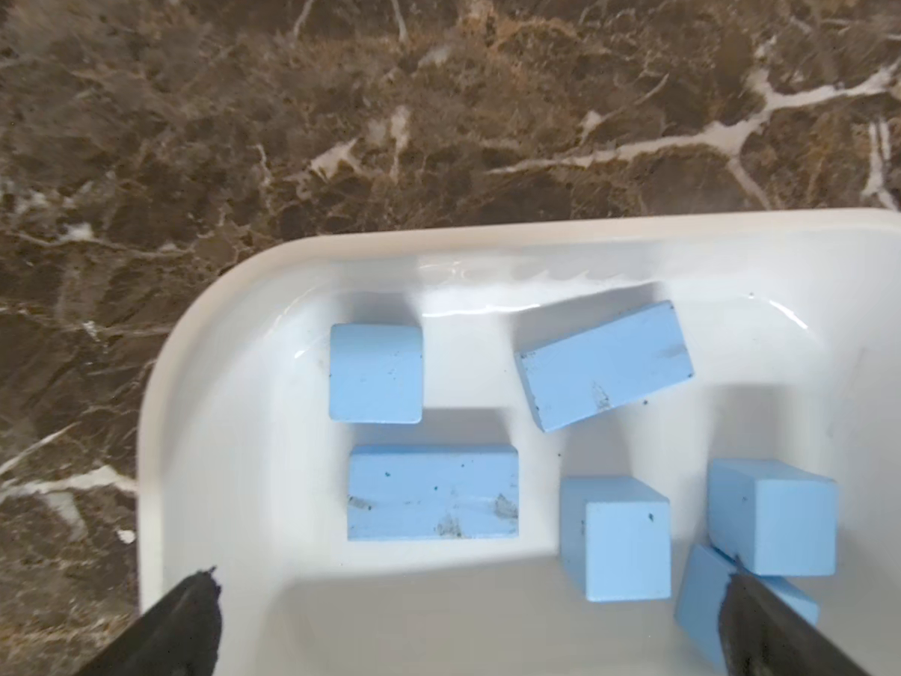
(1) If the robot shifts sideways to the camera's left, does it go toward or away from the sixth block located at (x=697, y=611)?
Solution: away from
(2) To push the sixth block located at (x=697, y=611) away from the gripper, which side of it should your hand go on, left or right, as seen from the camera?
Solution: left
